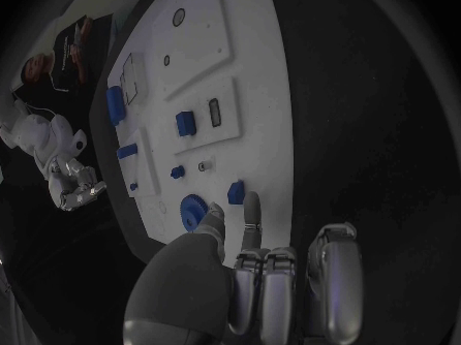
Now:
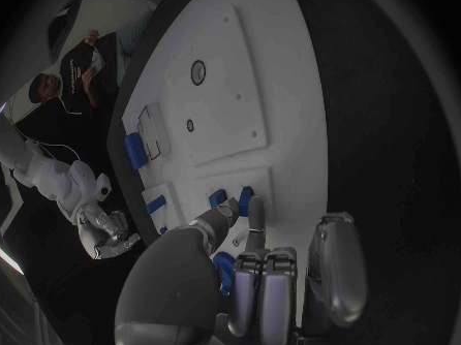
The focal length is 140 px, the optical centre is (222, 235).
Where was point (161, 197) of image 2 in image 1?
[134, 145]
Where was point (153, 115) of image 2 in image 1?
[136, 61]
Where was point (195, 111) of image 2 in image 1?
[173, 47]
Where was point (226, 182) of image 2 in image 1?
[194, 102]
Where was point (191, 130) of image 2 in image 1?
[167, 64]
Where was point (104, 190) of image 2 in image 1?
[80, 144]
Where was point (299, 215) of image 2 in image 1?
[265, 121]
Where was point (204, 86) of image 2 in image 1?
[182, 25]
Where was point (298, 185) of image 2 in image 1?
[261, 90]
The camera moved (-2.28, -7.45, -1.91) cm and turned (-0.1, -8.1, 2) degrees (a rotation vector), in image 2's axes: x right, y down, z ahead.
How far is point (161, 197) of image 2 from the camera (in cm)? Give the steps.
In image 1: (134, 145)
Lens distortion: too large to triangulate
Depth ≈ 25.5 cm
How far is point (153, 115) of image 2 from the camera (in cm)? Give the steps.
In image 1: (136, 61)
Lens distortion: too large to triangulate
Depth ≈ 16.8 cm
